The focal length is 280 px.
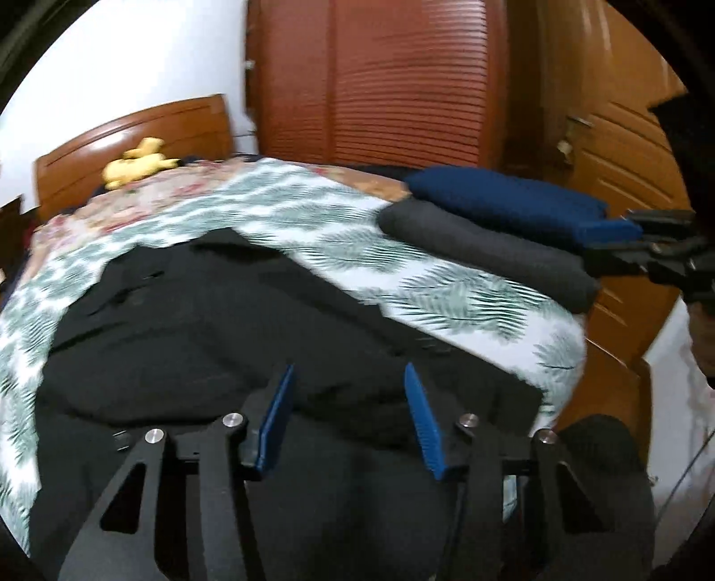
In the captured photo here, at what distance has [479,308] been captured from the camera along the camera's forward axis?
1.022ft

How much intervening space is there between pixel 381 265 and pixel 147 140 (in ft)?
5.310

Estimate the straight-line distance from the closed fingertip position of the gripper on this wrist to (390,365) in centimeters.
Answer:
9.7

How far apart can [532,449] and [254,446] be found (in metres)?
0.083

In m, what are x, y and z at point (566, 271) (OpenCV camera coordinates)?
(0.275, -0.039, 0.272)

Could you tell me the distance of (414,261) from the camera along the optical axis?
1.345 feet

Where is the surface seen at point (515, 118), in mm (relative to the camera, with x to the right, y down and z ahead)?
(485, -540, 573)

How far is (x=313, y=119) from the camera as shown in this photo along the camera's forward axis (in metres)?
1.008

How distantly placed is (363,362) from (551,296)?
26.9 centimetres

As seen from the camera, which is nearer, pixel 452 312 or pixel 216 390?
pixel 216 390

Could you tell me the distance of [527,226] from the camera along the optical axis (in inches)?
11.83

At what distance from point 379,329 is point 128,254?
1.729 ft

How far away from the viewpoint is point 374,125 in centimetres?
80.8

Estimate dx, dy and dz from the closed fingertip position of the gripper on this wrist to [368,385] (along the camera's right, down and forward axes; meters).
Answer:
(0.015, 0.029, 0.076)

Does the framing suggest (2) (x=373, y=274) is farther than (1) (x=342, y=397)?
Yes

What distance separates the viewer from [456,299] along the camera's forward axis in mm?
332

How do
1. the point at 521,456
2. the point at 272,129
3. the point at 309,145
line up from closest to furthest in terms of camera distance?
the point at 521,456
the point at 309,145
the point at 272,129

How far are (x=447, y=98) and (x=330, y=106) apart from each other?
0.520 m

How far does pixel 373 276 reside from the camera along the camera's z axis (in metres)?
0.384

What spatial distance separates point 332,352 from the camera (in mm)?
237

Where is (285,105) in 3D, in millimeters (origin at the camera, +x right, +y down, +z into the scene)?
(-321, -979, 1102)

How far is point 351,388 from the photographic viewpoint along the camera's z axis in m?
0.206

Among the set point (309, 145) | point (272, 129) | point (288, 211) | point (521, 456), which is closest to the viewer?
point (521, 456)

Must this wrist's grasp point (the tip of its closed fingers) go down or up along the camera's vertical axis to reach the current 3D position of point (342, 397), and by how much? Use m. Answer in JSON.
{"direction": "down", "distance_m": 0.037}

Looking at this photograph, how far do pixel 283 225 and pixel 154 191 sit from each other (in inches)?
38.88

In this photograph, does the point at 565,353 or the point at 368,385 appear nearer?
the point at 368,385

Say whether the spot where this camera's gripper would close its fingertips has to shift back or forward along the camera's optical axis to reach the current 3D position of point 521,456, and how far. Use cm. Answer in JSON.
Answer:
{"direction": "back", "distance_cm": 6.9}
